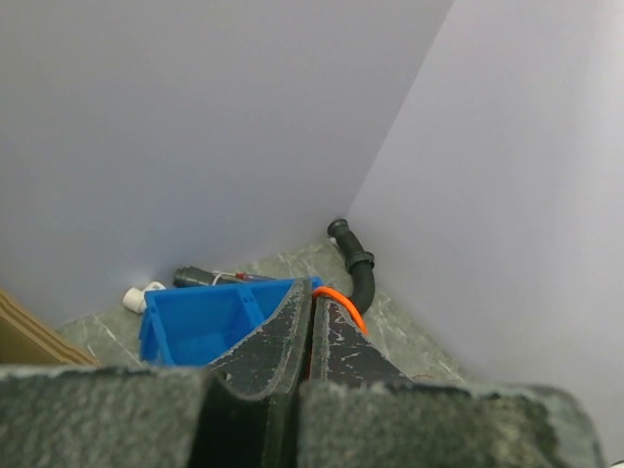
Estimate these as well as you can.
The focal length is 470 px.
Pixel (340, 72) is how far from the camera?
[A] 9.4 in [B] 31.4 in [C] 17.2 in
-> [B] 31.4 in
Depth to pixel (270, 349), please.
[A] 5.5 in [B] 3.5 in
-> [B] 3.5 in
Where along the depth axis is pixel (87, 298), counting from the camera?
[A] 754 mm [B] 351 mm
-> [A] 754 mm
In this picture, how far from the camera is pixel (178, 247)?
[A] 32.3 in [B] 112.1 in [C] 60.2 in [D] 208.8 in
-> [A] 32.3 in
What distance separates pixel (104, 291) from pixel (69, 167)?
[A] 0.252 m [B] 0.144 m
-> [A] 0.252 m
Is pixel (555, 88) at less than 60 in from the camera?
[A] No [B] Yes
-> [B] Yes
